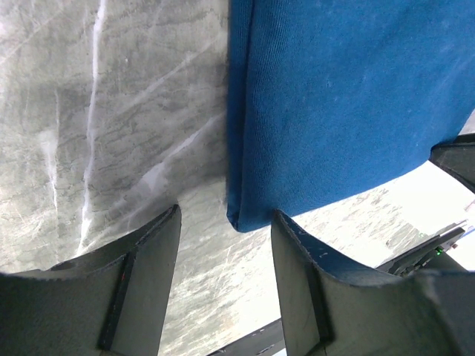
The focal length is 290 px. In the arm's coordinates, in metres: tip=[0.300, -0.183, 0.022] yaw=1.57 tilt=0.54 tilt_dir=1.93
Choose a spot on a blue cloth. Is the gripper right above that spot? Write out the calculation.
Blue cloth: at (346, 89)
Where the gripper would land: (213, 198)
Gap right in the picture ≈ 0.073 m
Gap up in the picture ≈ 0.051 m
Picture right, in the arm's axes = (cos(yaw), sin(yaw)) = (cos(1.57), sin(1.57)) = (0.001, 1.000)
Picture up, in the arm's axes = (-sin(yaw), cos(yaw)) = (-1.000, 0.001)
Move = gap right × picture right + gap up × picture up = 0.073 × (0.001, 1.000) + 0.051 × (-1.000, 0.001) = (-0.051, 0.073) m
New position = tip + move = (0.300, -0.183) + (-0.051, 0.073) = (0.249, -0.110) m
Length of the move = √((-0.051)² + 0.073²) = 0.089 m
Lined up (within 0.02 m)? 0.089 ≥ 0.02, so no
